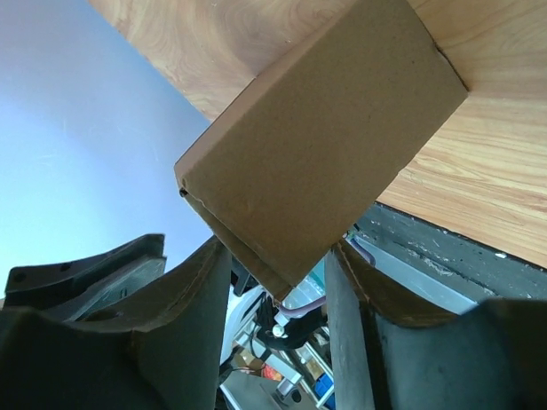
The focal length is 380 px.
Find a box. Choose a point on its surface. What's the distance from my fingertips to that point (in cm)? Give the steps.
Where the fingertips would meet: pixel (261, 241), depth ~ 14.9 cm
Box: pixel (310, 143), depth ~ 12.2 cm
Ahead = object depth - fingertip depth = 12.2 - 14.9 = -2.7 cm
Right of the fingertips ~ 1.7 cm
Down from the fingertips ~ -3.5 cm
Straight-line distance = sqrt(ahead**2 + right**2 + down**2) = sqrt((-2.7)**2 + 1.7**2 + (-3.5)**2) = 4.7 cm
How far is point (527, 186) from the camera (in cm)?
15.3
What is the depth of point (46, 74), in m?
0.62
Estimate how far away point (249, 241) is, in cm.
12.3
